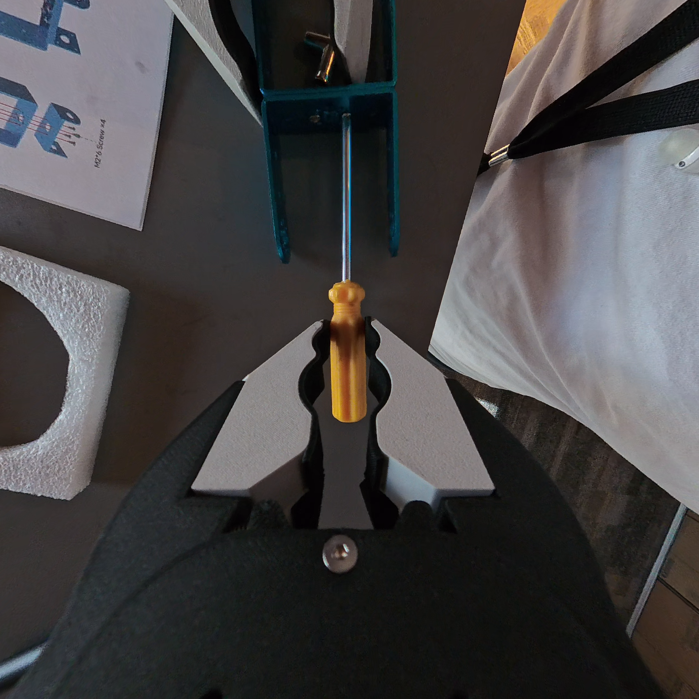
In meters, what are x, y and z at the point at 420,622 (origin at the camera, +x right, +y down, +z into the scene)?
(0.010, 0.040, 0.043)

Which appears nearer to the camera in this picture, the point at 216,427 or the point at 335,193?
the point at 216,427

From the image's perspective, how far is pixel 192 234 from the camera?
0.493 feet

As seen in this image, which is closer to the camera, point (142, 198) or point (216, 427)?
point (216, 427)

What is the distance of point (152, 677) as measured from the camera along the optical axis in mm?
38

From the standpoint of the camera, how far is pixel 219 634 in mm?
42

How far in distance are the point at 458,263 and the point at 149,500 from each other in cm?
24.9

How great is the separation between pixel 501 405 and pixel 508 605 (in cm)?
159.3

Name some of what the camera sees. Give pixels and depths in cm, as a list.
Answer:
- printed instruction sheet (75,113): 13.7 cm
- dark table (208,264): 15.3 cm
- round cut-out (28,371): 15.6 cm
- blue metal U-bracket assembly (329,106): 12.6 cm
- small screwdriver (348,370): 14.2 cm

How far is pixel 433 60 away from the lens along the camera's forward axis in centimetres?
14.4

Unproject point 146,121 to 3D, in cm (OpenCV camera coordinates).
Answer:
(-9.7, -10.9, 14.0)

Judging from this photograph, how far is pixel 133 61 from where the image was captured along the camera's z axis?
134 millimetres

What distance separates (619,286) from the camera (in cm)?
15.4

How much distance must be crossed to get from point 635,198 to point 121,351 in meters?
0.27

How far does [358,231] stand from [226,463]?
12.9 centimetres

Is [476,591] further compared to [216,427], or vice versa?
[216,427]

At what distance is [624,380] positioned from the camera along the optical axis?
161 millimetres

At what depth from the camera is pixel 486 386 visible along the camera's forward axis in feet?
4.59
